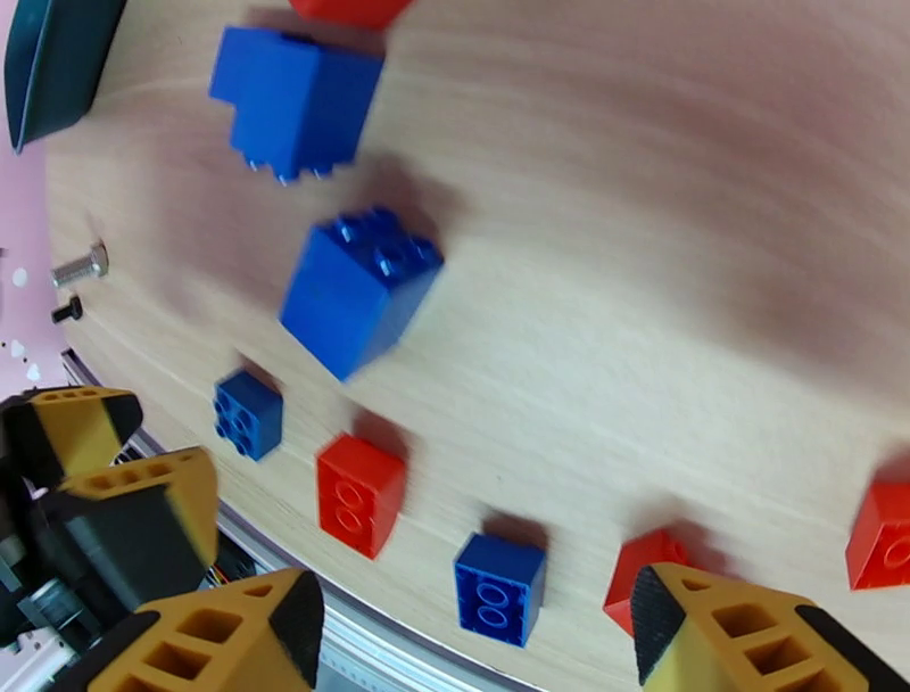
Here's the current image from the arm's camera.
Q1. Are both of these false from the camera's view: 'the red lego located at <361, 495> is left of the gripper' and 'the gripper is right of the red lego located at <361, 495>'?
A1. no

Q2. Which direction, right or left, do you sweep the red lego located at <361, 495> to get it farther from the gripper, as the camera sees it?
A2. left

